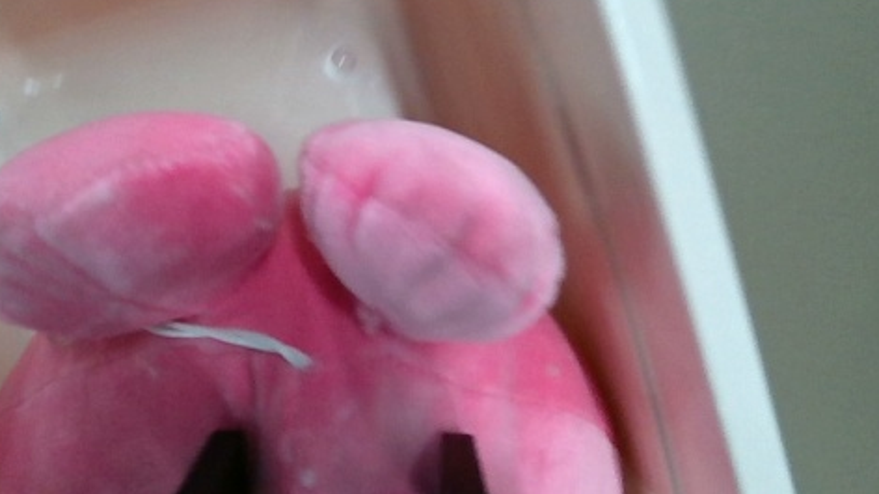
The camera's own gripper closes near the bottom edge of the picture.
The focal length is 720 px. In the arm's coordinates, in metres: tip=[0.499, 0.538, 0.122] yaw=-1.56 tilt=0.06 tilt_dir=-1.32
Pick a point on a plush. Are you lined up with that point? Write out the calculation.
Plush: pixel (354, 325)
Spot straight below the gripper: (346, 476)
Error right in the image: about 0.002 m
Error up in the image: about 0.034 m
Image right, in the arm's axes = (cos(yaw), sin(yaw)) = (cos(-1.56), sin(-1.56)) = (0.011, -1.000)
Image up, in the arm's axes = (-sin(yaw), cos(yaw)) = (1.000, 0.011)
Move = error right * image right + error up * image up = 0.002 * (0.011, -1.000) + 0.034 * (1.000, 0.011) = (0.034, -0.002) m
New position = tip + move = (0.499, 0.538) + (0.034, -0.002) = (0.533, 0.536) m
Distance to move = sqrt(0.034^2 + (-0.002)^2) = 0.034 m
Lined up (within 0.02 m)? 0.034 >= 0.02, so no
